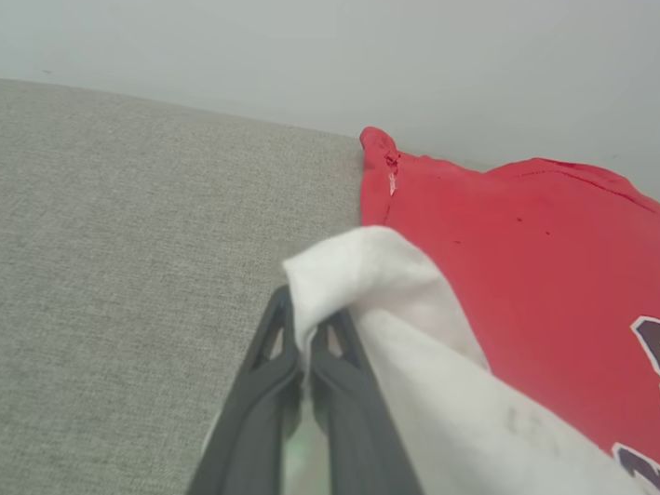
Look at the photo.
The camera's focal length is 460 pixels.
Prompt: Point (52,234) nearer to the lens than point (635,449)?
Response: No

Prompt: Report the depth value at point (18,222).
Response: 8.8 inches

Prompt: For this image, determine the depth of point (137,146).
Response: 11.8 inches

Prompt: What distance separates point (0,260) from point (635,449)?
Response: 11.2 inches

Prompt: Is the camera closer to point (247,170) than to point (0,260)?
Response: No

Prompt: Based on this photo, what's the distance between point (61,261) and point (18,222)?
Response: 1.6 inches

